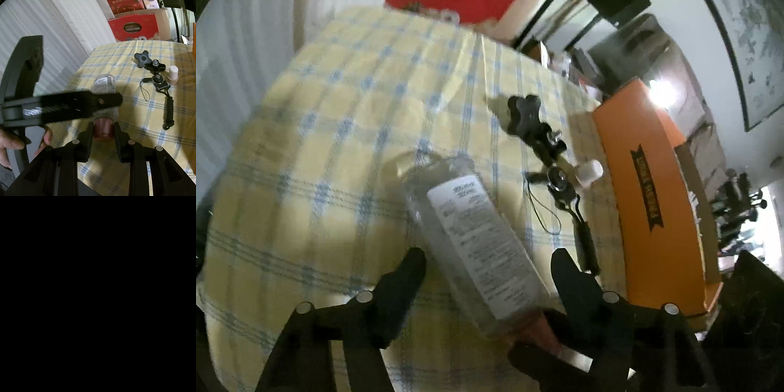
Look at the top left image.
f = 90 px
<question>What's the camera's distance to the dark red cap located at column 103, row 128, in cm? Digits only.</question>
<answer>11.2</answer>
<question>Which is at a greater distance from the camera, the small white-capped bottle located at column 173, row 72 or the lanyard located at column 158, row 75?</question>
<answer>lanyard</answer>
<question>Find the real distance, not the image one, between the point at column 136, row 71 and the dark red cap located at column 103, row 128. [cm] Digits only.</question>
<answer>14.5</answer>
<question>What's the camera's distance to the point at column 104, row 43, in cm? Digits only.</question>
<answer>43.1</answer>
<question>Could you tell me how far apart the small white-capped bottle located at column 173, row 72 and the lanyard located at column 158, row 75 really are, in cm? Digits only.</question>
<answer>3.3</answer>
<question>Looking from the camera, how much further away is the point at column 133, row 103 than the point at column 55, row 150, in cm? Digits only.</question>
<answer>8.0</answer>
